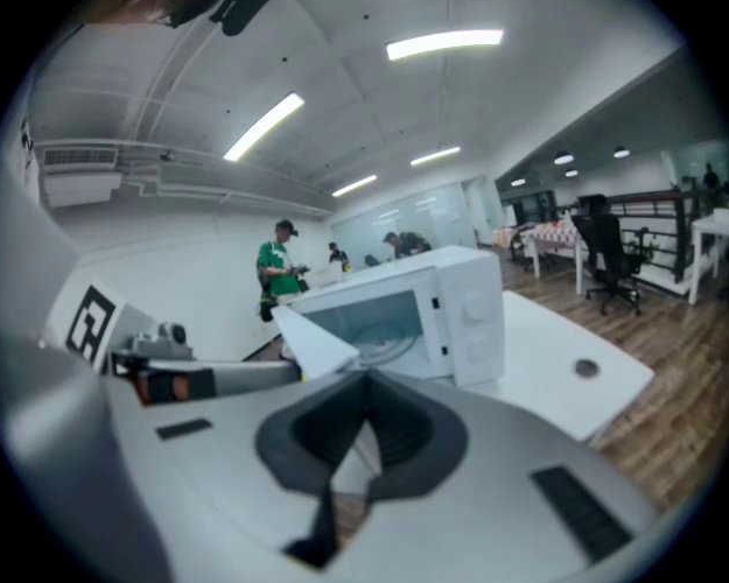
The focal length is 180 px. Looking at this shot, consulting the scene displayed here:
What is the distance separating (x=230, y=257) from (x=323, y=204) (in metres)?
3.56

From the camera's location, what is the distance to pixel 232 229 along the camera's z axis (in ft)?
9.06

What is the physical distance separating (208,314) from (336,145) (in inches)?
171.18

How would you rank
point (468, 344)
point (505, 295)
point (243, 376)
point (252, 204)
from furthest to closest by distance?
1. point (252, 204)
2. point (505, 295)
3. point (468, 344)
4. point (243, 376)

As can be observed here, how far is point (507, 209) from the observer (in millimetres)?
2512

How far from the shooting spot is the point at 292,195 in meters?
4.02

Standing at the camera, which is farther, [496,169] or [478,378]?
[496,169]

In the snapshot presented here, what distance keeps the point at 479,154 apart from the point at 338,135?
3.94m

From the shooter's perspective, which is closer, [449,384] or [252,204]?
[449,384]

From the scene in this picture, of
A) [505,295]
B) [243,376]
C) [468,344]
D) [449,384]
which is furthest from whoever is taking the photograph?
[505,295]

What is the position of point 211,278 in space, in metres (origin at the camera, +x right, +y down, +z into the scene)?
(-2.498, -0.198, 2.341)

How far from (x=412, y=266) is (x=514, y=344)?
0.33 meters

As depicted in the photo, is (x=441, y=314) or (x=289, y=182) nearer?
(x=441, y=314)

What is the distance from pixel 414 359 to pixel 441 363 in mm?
73

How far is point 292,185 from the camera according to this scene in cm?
402.1

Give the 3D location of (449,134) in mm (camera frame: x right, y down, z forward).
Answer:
(2255, -4148, 3381)

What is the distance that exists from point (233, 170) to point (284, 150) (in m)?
1.14

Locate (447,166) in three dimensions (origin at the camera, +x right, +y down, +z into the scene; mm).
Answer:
(2377, -3590, 4074)

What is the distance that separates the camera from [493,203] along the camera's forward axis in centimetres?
402.9

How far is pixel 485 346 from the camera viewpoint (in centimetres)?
26.1

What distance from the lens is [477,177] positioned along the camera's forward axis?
13.225ft

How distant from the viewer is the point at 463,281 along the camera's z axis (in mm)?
247

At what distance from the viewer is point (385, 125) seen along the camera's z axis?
2993 millimetres
